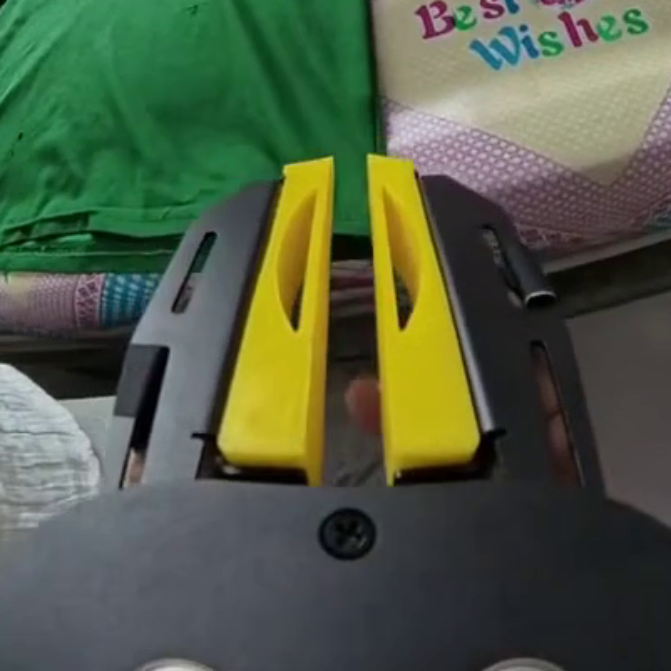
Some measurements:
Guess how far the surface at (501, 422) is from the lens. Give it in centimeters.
6.9 cm
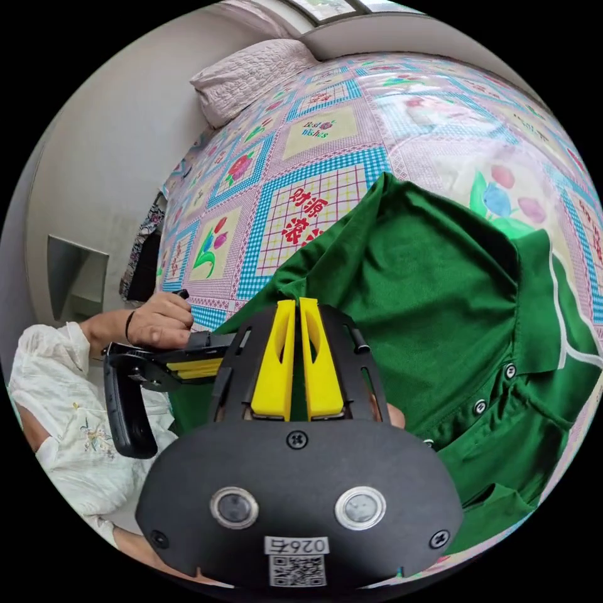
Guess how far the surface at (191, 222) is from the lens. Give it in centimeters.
56.6 cm
